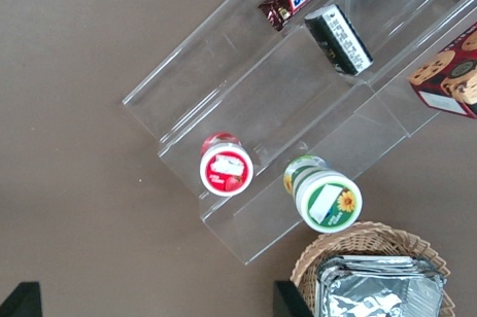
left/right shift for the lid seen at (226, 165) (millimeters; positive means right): 52
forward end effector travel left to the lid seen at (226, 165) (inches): 10.1
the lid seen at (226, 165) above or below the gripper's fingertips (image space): above
